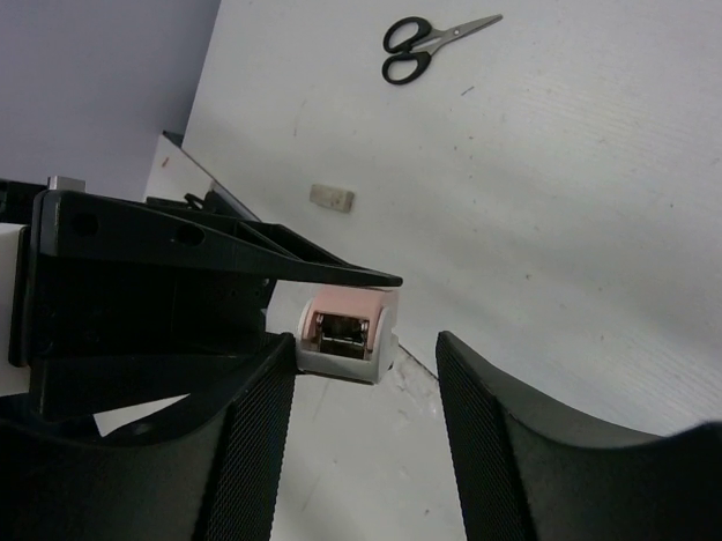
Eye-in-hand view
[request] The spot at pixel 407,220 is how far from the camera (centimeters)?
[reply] about 41.1 cm
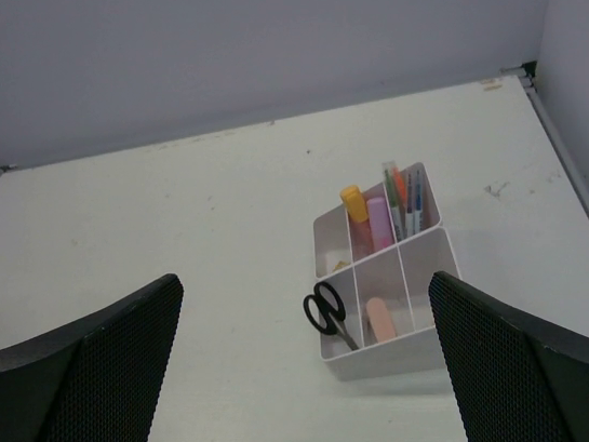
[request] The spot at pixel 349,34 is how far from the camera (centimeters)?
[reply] about 71.5 cm
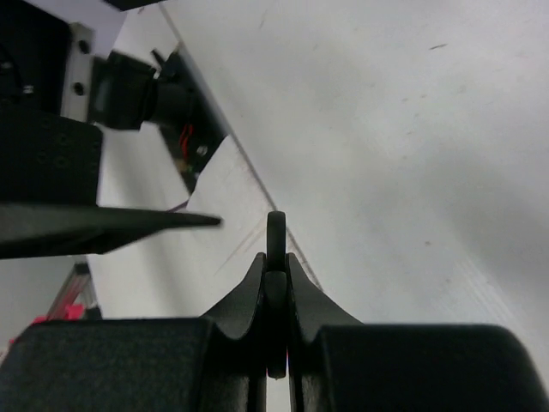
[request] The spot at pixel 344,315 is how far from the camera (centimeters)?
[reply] about 8.0 cm
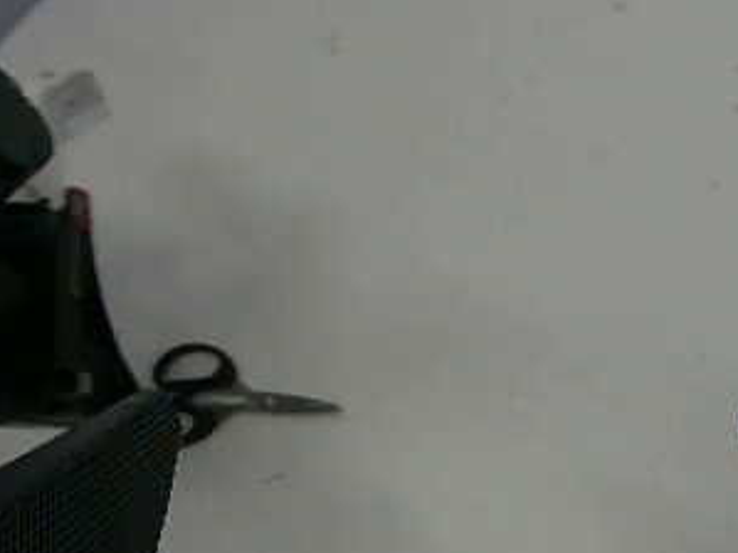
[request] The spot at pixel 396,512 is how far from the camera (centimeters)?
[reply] about 42.4 cm
